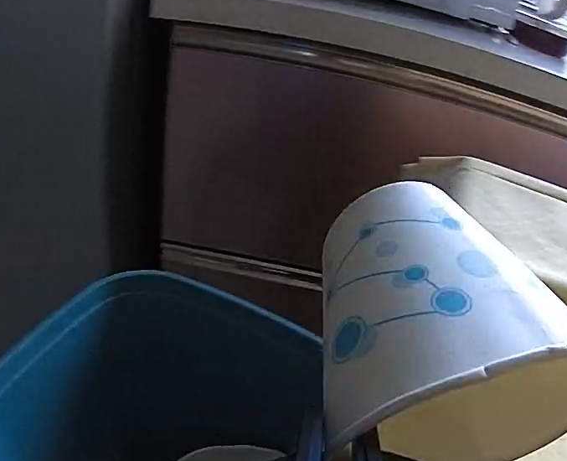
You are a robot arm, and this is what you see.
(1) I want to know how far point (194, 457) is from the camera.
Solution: 13.1 inches
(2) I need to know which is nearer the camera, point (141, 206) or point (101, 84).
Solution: Point (101, 84)
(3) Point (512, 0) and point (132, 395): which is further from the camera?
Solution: Point (512, 0)
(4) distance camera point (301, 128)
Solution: 25.6 inches
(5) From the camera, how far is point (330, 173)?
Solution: 26.6 inches
